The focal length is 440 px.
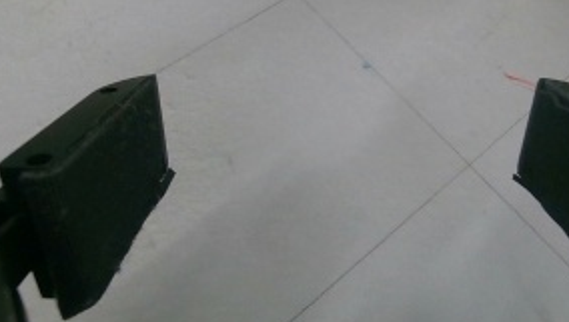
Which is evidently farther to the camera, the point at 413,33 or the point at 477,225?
the point at 413,33

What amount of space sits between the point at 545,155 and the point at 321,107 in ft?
0.26

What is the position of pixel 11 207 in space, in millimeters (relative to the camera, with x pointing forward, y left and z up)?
(68, 41, -7)

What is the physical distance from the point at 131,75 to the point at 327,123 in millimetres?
70

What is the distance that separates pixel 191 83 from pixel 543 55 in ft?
0.44

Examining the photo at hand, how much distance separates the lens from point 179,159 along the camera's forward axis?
0.14 meters

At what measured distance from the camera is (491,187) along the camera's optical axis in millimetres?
139

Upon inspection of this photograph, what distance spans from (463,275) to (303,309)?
0.05 meters

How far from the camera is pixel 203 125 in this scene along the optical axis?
14.7cm

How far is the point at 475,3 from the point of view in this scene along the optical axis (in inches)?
6.60

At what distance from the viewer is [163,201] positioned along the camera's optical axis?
0.14 metres

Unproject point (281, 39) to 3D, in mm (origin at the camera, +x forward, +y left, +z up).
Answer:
(160, 1, 46)

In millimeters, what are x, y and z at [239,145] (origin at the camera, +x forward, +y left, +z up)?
(144, 14, 5)

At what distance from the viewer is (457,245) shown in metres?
0.13

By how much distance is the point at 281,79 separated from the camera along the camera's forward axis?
154 millimetres

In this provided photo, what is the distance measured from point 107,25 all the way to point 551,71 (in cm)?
16.7

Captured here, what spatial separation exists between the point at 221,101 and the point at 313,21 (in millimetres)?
48

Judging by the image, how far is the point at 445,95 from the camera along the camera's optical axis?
15.2 centimetres

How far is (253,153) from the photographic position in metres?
0.14

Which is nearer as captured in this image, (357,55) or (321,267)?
(321,267)
